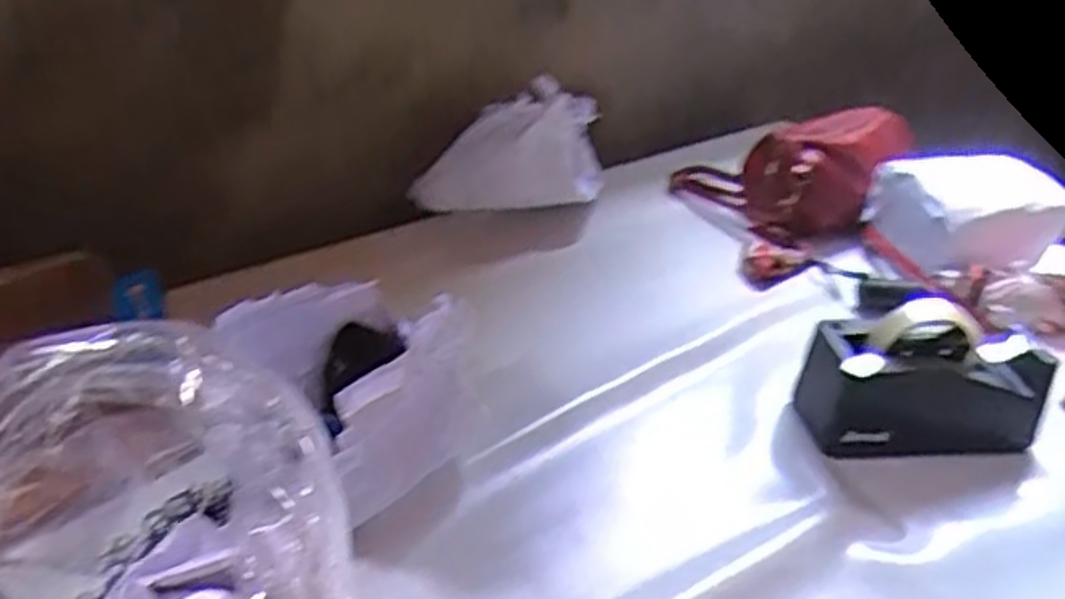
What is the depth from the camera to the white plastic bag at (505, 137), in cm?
101.9
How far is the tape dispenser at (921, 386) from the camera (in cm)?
76.8
